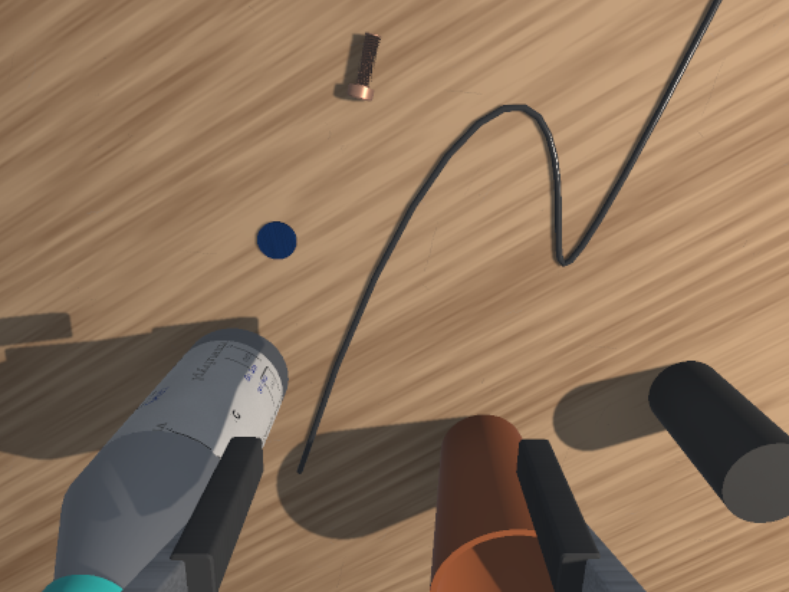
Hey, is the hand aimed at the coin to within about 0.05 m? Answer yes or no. No
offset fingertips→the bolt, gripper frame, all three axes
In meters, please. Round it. 0.01 to the left, 0.12 up, 0.12 forward
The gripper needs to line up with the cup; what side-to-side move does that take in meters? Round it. 0.04 to the right
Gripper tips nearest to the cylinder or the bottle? bottle
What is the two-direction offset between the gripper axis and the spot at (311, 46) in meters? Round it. 0.04 to the left, 0.13 up
